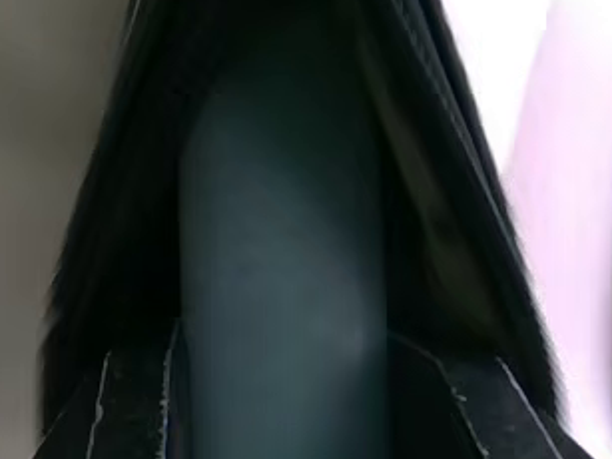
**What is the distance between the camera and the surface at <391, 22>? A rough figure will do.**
75 mm

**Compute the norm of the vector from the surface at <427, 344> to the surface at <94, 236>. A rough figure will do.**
35 mm

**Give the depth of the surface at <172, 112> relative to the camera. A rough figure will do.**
77 mm

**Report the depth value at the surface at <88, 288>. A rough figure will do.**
79 mm

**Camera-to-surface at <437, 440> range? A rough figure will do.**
73 mm

